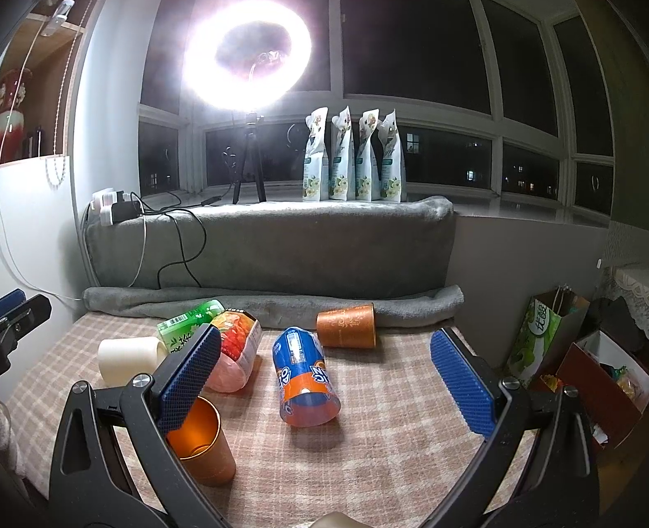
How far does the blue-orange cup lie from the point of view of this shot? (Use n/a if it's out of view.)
about 9.6 in

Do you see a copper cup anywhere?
yes

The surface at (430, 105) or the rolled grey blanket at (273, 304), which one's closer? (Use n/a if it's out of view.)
the rolled grey blanket at (273, 304)

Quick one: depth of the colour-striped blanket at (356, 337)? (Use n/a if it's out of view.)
n/a

